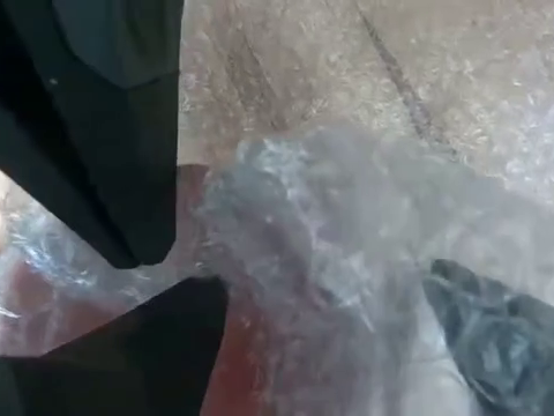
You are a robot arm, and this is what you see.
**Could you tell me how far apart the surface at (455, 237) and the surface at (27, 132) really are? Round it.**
roughly 17 centimetres

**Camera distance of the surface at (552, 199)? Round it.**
roughly 16 centimetres

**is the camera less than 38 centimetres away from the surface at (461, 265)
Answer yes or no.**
yes

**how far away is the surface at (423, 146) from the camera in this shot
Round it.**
roughly 17 centimetres

